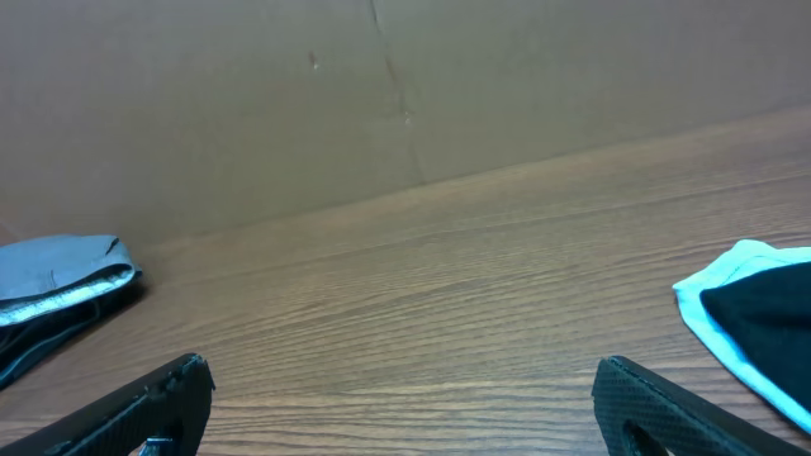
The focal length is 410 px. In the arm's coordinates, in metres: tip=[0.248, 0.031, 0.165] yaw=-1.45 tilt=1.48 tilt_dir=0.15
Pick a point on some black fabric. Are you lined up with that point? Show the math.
Black fabric: at (758, 305)
Where the gripper would land if it went straight down: below the picture
Error right in the picture ≈ 0.197 m
Error up in the picture ≈ 0.146 m
Picture right, in the arm's axes = (cos(yaw), sin(yaw)) = (cos(-1.45), sin(-1.45)) = (0.121, -0.993)
Picture up, in the arm's axes = (-sin(yaw), cos(yaw)) = (0.993, 0.121)
Move = error right * picture right + error up * picture up = 0.197 * (0.121, -0.993) + 0.146 * (0.993, 0.121) = (0.169, -0.178) m
Target = tip + move = (0.248, 0.031) + (0.169, -0.178) = (0.417, -0.147) m
Distance to move = sqrt(0.169^2 + (-0.178)^2) = 0.245 m
Lined up (within 0.02 m)? 0.245 >= 0.02, so no
